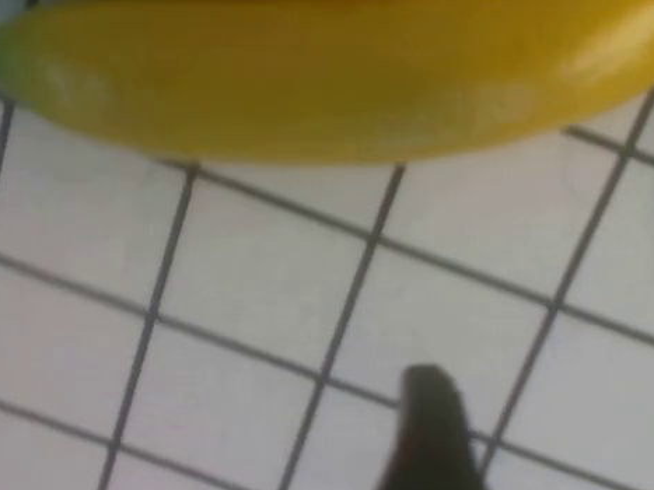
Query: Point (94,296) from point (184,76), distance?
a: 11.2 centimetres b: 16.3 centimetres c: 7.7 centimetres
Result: c
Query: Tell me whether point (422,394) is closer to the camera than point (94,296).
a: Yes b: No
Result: a
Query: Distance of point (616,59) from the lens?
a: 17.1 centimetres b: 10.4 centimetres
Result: a
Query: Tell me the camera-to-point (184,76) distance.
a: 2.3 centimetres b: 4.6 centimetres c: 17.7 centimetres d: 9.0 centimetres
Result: c
